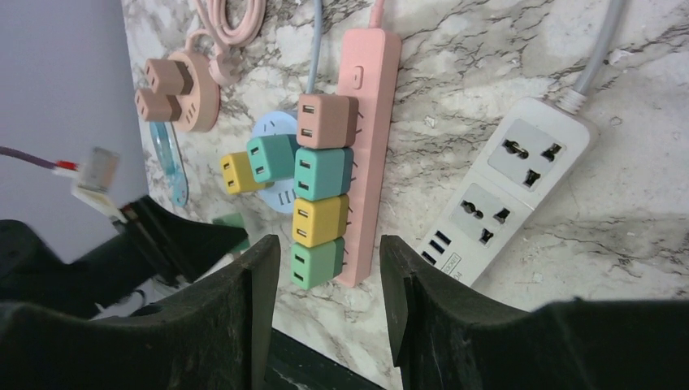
1. The white power strip stays put; if you carried the plug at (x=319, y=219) there, would you move it right or left across the image?
A) left
B) right
B)
2. Vertically in the frame, which direction is the white power strip from the plug: down or up?
A) up
B) down
A)
